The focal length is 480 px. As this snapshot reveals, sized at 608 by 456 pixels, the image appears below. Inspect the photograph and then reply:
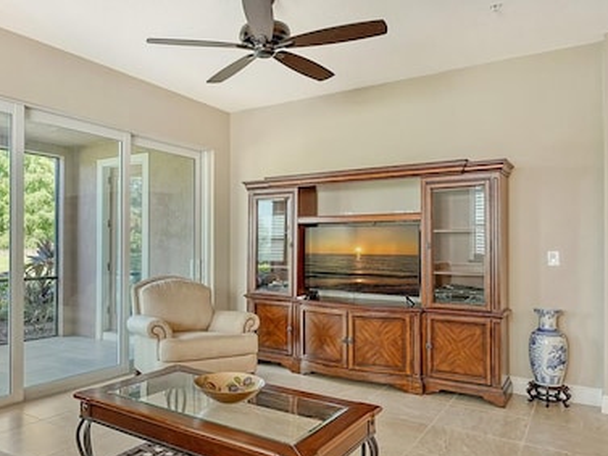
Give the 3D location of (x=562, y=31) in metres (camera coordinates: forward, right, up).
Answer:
(4.13, 1.90, 1.47)

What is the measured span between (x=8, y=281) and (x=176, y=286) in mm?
1475

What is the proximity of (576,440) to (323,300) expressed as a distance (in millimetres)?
2227

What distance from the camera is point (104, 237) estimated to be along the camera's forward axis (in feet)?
14.4

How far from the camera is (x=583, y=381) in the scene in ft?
14.0

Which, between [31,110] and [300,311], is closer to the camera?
[31,110]

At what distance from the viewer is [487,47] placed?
4351 mm

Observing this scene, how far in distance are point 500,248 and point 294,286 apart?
1.88m

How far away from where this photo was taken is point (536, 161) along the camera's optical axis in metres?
4.50

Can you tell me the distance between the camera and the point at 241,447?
1813 millimetres

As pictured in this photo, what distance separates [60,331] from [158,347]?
986 millimetres

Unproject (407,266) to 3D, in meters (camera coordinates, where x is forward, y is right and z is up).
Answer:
(4.71, 0.92, -0.37)

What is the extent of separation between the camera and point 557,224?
441 cm

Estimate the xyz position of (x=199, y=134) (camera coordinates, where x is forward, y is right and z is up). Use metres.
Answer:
(5.42, -1.20, 1.06)

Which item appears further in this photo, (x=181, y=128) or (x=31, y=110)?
(x=181, y=128)

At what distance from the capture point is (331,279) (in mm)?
5038

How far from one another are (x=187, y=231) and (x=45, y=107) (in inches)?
86.2

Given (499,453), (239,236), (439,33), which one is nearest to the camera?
(499,453)

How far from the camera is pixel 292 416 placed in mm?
2216

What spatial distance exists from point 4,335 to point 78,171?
5.19 ft

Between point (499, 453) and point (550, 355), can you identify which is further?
point (550, 355)

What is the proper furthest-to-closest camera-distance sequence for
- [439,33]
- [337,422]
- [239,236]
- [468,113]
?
[239,236] > [468,113] > [439,33] > [337,422]

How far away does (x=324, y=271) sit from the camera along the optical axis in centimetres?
507
